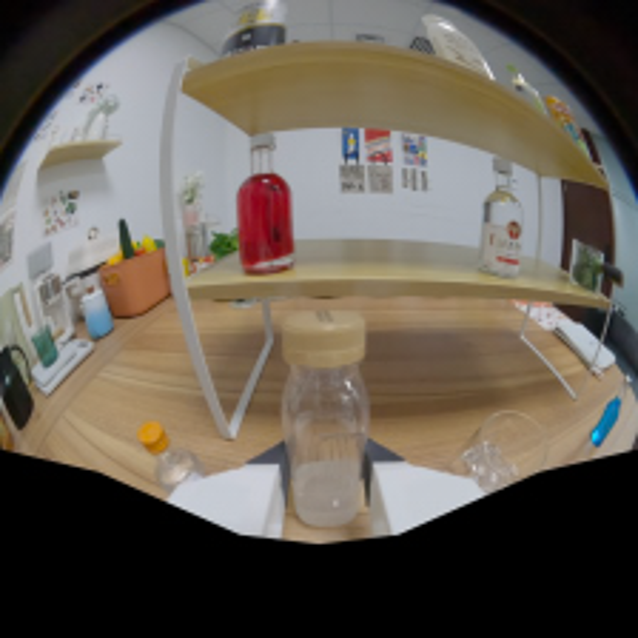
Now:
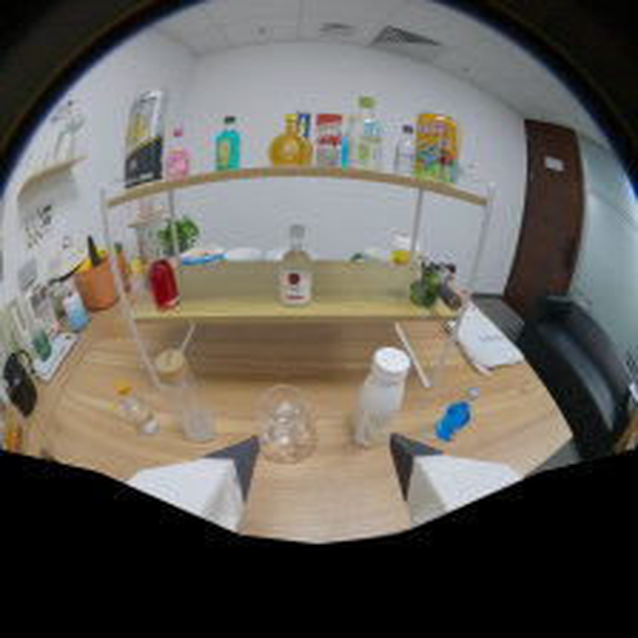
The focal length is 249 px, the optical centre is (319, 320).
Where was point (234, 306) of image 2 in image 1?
[416, 271]
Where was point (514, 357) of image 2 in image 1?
[611, 358]
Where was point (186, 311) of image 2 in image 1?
[320, 275]
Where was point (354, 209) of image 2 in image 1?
[410, 229]
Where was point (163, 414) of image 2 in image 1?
hidden
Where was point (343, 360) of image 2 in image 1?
[493, 377]
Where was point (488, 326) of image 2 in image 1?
[586, 331]
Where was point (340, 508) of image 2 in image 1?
out of view
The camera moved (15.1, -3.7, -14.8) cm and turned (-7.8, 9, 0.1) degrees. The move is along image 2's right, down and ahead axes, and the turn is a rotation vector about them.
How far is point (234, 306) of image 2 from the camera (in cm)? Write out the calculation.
Match in image 1: (416, 271)
Lens distortion: too large to triangulate
Depth: about 31.1 cm
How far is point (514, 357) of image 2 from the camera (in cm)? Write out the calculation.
Match in image 1: (611, 358)
Lens distortion: too large to triangulate
Depth: about 45.5 cm
